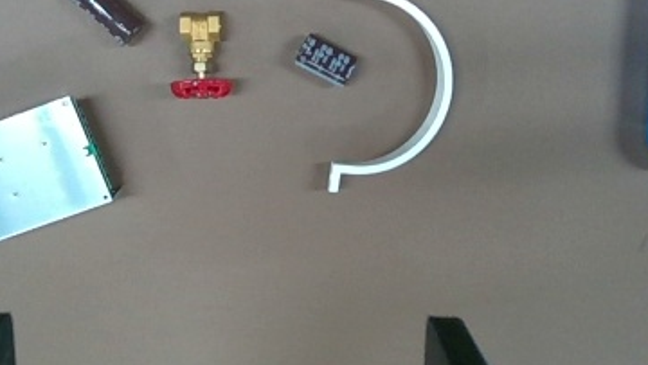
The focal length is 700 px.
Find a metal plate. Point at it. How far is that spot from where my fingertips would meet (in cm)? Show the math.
Where the fingertips would meet: at (219, 355), depth: about 16.4 cm
Metal plate: at (24, 173), depth: about 59.6 cm
Ahead = object depth - fingertip depth = 59.6 - 16.4 = 43.2 cm
Right of the fingertips: about -19.4 cm
Down from the fingertips: about 0.8 cm
Straight-line distance = sqrt(ahead^2 + right^2 + down^2) = sqrt(43.2^2 + (-19.4)^2 + 0.8^2) = 47.4 cm
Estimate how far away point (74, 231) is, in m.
0.645
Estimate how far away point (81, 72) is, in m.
0.620
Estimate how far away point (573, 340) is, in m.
0.658
